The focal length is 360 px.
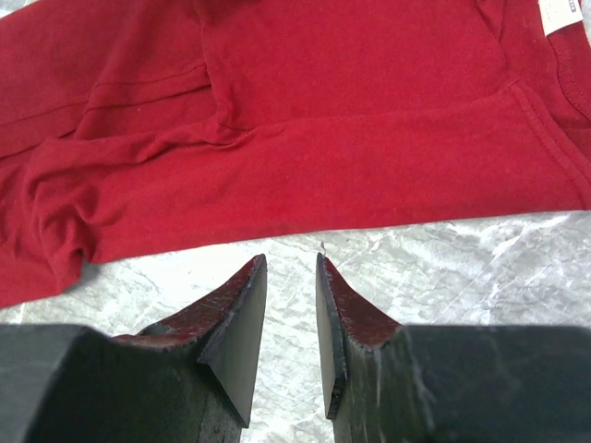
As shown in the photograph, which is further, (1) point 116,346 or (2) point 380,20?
(2) point 380,20

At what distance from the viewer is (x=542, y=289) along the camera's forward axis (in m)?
0.257

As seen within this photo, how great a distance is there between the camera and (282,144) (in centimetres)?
26.5

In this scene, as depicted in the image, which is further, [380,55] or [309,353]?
[309,353]

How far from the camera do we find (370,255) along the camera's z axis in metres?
0.277

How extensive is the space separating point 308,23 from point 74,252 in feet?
0.854

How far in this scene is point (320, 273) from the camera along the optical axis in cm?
12.4

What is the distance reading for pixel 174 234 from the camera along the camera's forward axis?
0.973 ft

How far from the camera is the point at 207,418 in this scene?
0.224 feet

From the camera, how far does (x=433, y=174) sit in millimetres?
253

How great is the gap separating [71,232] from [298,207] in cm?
19.2

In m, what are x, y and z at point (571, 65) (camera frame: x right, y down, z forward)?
(0.182, -0.104, 0.243)

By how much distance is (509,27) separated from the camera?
251 mm

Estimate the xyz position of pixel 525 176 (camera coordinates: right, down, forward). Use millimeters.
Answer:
(152, -29, 244)

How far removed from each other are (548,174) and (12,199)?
43.4 cm

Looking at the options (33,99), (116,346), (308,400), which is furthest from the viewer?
(33,99)

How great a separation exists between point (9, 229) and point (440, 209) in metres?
0.368

